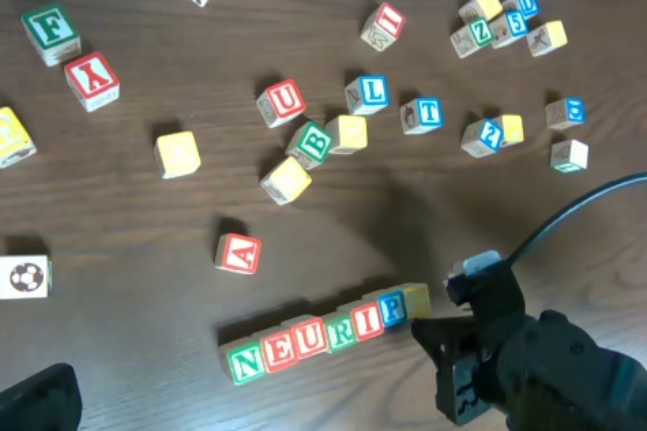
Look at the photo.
Compute the left/right, up/down and forward/back components of the move to the blue-faced cube seen at x=367, y=96, in the hand frame. A rough figure will do. Say it as you would aloud.
=> three inches right, zero inches up, fifteen inches forward
Estimate the left/right move needed to align the gripper with the yellow cube seen at x=176, y=153. A rough figure will do. Say it as you would aloud.
=> four inches left
Compute the distance along the gripper's forward axis from the finger tips to the yellow cube seen at x=176, y=153. A rough figure will do. Say it as you would aloud.
=> eleven inches
